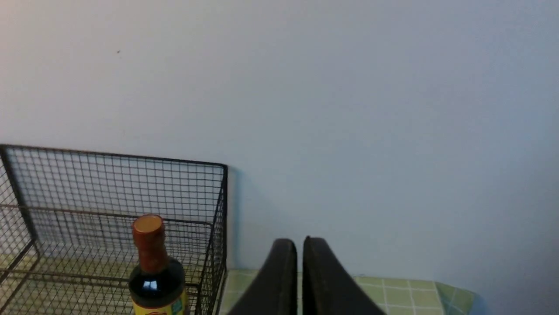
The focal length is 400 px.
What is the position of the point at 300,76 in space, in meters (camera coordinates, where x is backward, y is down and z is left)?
(-0.512, -0.114, -0.016)

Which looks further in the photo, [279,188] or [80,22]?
[279,188]

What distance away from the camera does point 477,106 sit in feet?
1.728

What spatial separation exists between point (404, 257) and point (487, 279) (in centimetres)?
16.1

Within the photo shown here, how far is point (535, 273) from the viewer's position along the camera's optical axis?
0.702m

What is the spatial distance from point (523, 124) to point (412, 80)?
0.558 feet

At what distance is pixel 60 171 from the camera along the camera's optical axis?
2.093ft

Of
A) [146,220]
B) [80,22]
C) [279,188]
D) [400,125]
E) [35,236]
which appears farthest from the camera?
[35,236]

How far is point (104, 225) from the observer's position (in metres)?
0.703

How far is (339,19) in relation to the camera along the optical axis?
46.2 centimetres

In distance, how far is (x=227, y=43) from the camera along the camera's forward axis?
19.33 inches

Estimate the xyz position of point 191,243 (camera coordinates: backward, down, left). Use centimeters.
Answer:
(-72.0, 14.4, 17.5)

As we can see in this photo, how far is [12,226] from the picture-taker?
722 millimetres

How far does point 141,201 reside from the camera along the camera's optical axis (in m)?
0.667

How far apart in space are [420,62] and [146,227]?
37.3cm

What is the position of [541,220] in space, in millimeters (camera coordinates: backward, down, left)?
(-634, 89, -404)

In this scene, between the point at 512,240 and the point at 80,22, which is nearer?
the point at 80,22

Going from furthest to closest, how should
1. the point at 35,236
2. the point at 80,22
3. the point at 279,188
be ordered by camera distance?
the point at 35,236, the point at 279,188, the point at 80,22

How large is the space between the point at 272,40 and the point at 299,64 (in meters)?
0.046

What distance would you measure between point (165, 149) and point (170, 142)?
1.6cm

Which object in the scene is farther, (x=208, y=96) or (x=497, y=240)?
(x=497, y=240)

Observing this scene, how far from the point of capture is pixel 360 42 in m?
0.479

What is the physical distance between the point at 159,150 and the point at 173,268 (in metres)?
0.214
